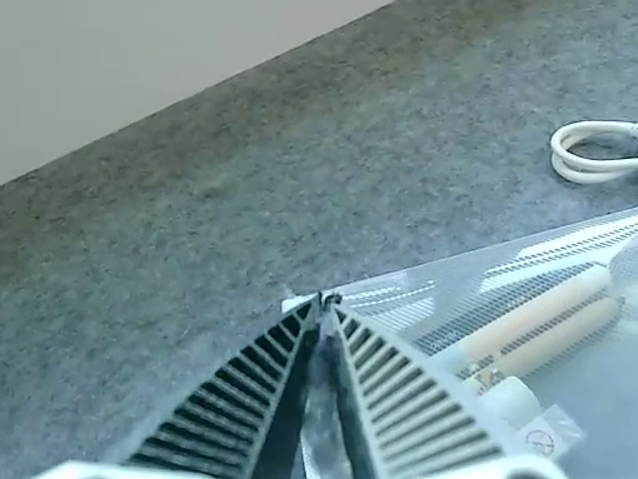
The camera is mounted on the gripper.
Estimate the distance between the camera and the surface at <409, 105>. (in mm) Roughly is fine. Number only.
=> 429
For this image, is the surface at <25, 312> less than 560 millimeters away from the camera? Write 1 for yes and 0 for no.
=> 1
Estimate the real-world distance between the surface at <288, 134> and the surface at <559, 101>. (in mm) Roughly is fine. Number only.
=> 199
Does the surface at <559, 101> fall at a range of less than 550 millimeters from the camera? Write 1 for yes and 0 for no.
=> 1
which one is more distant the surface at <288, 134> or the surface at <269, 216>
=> surface at <288, 134>
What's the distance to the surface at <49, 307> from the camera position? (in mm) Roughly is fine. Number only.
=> 348
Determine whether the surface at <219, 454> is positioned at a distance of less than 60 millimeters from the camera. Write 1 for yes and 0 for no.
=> 0
